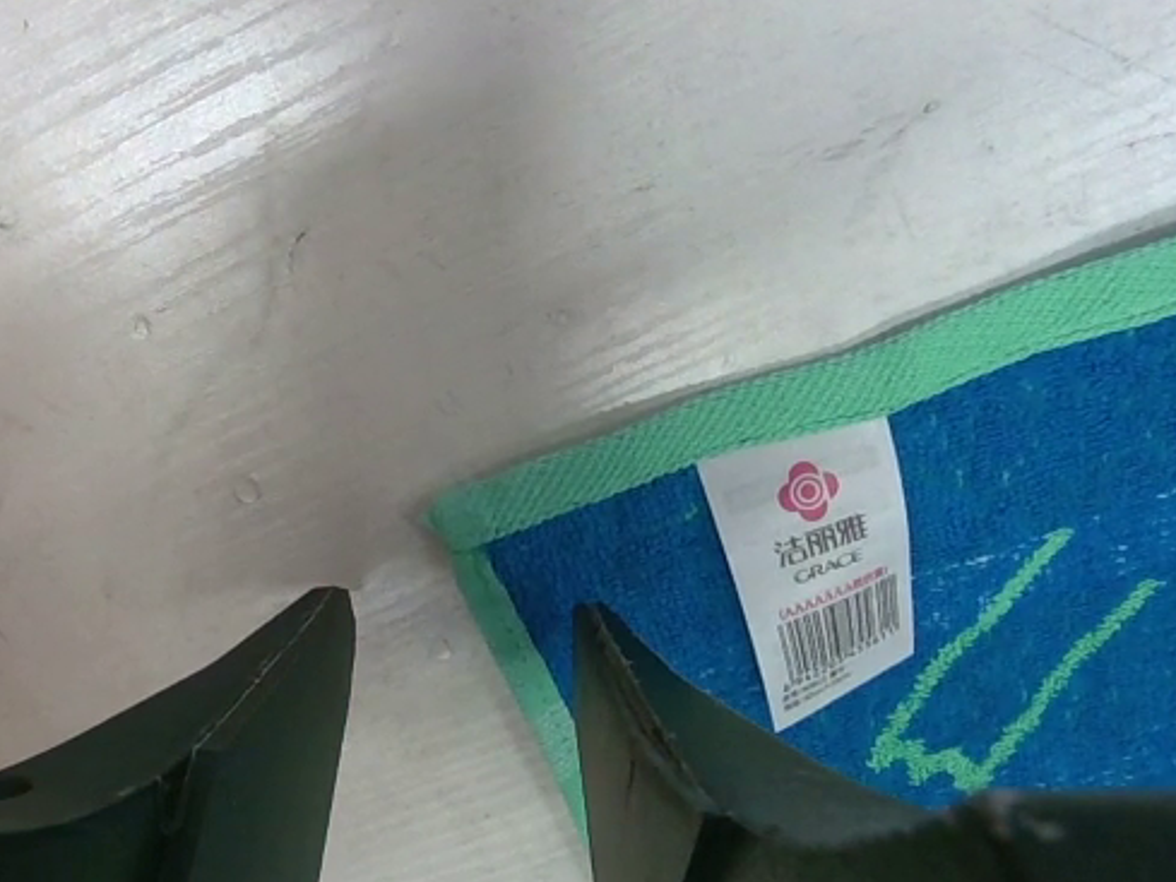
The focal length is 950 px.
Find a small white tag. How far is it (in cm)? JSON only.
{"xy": [809, 510], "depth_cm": 15.6}
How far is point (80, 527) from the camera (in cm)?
15.1
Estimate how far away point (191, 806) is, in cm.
7.6
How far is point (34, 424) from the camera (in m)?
0.14
